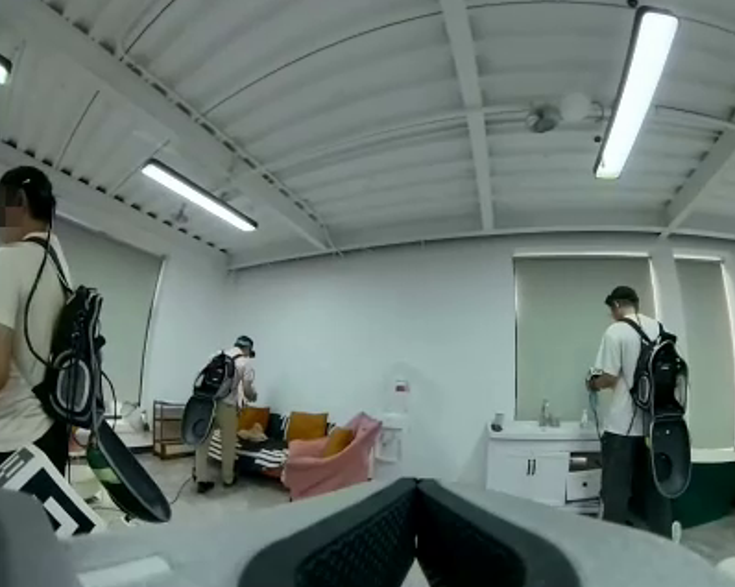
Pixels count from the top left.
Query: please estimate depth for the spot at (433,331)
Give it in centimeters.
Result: 277.4 cm.
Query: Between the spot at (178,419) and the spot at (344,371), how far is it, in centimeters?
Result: 216.1 cm.
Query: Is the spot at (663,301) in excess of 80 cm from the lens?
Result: Yes.
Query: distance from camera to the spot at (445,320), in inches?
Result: 108.5 in.
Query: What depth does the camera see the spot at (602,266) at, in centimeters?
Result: 229.1 cm.
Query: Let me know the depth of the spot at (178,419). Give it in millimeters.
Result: 2942 mm.
